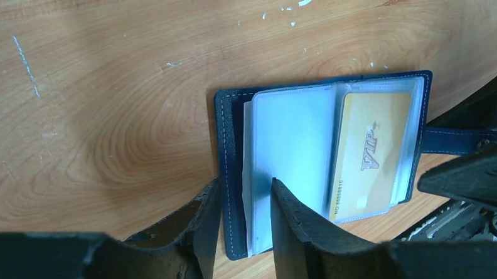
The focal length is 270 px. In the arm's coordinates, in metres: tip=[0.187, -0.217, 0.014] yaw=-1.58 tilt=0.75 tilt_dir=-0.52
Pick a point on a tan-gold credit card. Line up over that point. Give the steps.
Tan-gold credit card: pixel (374, 111)
Going straight down, the gripper lands at: (245, 184)
Error right in the picture: about 0.084 m
Error up in the picture: about 0.040 m
Picture right, in the arm's axes = (cos(yaw), sin(yaw)) = (cos(-1.58), sin(-1.58)) = (-0.009, -1.000)
Picture up, in the arm's axes = (-sin(yaw), cos(yaw)) = (1.000, -0.009)
Move = error right * picture right + error up * picture up = 0.084 * (-0.009, -1.000) + 0.040 * (1.000, -0.009) = (0.039, -0.084) m
New position = tip + move = (0.187, -0.217) + (0.039, -0.084) = (0.226, -0.301) m
Length of the move = sqrt(0.039^2 + (-0.084)^2) = 0.093 m
Lined up to begin with (within 0.02 m)? 0.093 >= 0.02, so no
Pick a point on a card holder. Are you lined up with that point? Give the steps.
Card holder: pixel (437, 140)
Going straight down, the gripper lands at: (245, 184)
Error right in the picture: about 0.155 m
Error up in the picture: about 0.015 m
Picture right, in the arm's axes = (cos(yaw), sin(yaw)) = (cos(-1.58), sin(-1.58)) = (-0.009, -1.000)
Picture up, in the arm's axes = (-sin(yaw), cos(yaw)) = (1.000, -0.009)
Move = error right * picture right + error up * picture up = 0.155 * (-0.009, -1.000) + 0.015 * (1.000, -0.009) = (0.014, -0.155) m
New position = tip + move = (0.187, -0.217) + (0.014, -0.155) = (0.201, -0.372) m
Length of the move = sqrt(0.014^2 + (-0.155)^2) = 0.156 m
Lined up (within 0.02 m)? 0.156 >= 0.02, so no
